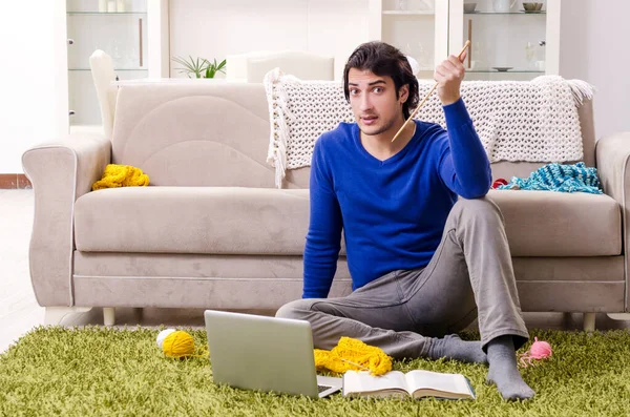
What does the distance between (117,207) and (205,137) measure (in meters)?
0.55

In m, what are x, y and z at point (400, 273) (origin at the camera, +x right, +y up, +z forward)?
(0.22, -0.16, 2.20)

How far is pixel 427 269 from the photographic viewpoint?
212 centimetres

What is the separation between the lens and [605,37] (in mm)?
5387

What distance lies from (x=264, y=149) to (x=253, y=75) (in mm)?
1421

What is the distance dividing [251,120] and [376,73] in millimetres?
973

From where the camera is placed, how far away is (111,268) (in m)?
2.63

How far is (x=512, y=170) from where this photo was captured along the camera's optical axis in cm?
297

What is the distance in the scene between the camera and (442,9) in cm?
533

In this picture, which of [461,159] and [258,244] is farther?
[258,244]

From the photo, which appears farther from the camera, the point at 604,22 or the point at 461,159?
the point at 604,22

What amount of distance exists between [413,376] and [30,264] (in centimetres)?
131

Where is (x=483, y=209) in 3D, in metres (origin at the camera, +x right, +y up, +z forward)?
(0.38, 0.00, 1.95)

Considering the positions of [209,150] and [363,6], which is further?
[363,6]

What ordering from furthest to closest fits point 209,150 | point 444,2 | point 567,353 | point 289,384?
point 444,2
point 209,150
point 567,353
point 289,384

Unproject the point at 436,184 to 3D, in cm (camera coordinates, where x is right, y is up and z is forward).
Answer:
(30, 6, 217)

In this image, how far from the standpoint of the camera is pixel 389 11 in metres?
5.43

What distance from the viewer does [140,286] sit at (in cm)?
263

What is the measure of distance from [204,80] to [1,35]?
2.57 m

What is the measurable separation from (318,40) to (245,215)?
369 centimetres

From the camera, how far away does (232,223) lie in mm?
2578

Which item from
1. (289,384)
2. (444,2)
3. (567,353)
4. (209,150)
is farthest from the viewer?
(444,2)

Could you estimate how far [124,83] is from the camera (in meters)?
3.44
